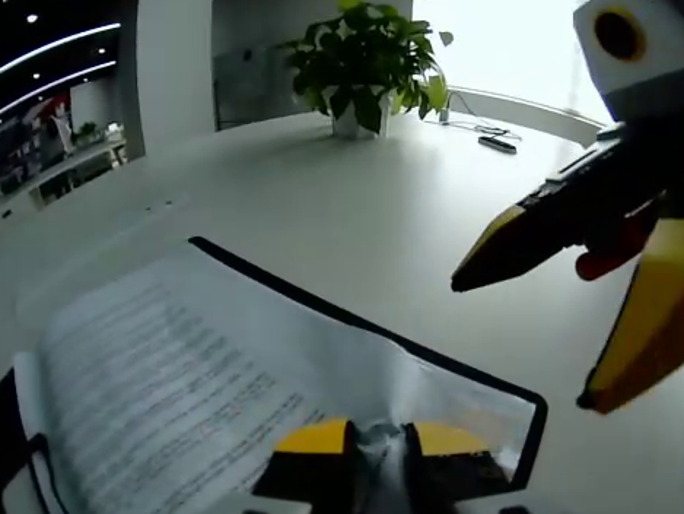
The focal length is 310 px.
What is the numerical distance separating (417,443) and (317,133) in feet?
2.52

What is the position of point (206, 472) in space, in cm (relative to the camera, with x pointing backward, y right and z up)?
(-9.5, -6.0, -8.6)

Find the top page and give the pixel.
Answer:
(184, 370)

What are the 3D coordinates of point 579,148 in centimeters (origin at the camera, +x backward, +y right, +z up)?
(-100.4, 103.0, 51.8)

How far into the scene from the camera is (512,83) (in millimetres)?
1637

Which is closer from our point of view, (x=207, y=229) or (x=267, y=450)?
(x=267, y=450)

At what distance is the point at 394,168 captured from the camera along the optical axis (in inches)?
18.05

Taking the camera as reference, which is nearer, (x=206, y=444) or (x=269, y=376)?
(x=206, y=444)

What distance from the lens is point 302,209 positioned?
1.083ft

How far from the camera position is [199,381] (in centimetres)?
13.6

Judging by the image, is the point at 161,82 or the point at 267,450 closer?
the point at 267,450

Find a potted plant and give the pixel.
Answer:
(368, 64)

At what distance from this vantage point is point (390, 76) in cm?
50.2

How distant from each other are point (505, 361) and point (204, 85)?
306.8 centimetres

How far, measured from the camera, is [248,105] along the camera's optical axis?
2.89 meters

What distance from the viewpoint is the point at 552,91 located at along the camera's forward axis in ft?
4.88

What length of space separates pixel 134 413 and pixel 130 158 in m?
3.10

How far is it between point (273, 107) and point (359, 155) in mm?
2698

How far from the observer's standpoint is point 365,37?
1.735 feet
